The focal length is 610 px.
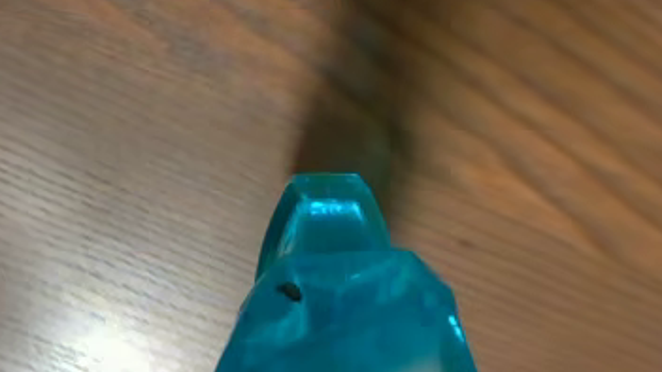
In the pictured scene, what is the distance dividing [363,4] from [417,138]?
0.049 metres

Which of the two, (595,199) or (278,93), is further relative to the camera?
(595,199)

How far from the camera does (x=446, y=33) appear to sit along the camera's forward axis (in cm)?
21.2

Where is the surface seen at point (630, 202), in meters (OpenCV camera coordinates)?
(0.117, 0.007, 0.237)

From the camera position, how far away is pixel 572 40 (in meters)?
0.219

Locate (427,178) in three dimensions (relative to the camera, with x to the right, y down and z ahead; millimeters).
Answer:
(35, -3, 223)

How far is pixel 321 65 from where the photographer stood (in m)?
0.209

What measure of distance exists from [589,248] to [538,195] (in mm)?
32

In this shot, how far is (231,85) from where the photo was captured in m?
0.206

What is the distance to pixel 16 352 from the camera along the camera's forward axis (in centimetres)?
21.7

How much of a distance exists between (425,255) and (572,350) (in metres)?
0.079

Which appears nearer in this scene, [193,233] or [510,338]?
[193,233]

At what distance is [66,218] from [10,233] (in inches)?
0.77

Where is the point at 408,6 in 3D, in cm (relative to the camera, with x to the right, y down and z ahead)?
(2.6, -5.9, 20.8)

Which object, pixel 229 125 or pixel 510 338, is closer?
pixel 229 125

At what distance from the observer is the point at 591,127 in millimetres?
227

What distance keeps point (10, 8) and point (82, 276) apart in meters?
0.090

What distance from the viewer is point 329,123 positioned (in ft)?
0.701

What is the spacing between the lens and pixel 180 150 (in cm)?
20.8

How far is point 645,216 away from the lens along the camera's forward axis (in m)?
0.239

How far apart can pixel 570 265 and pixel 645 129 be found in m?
0.058
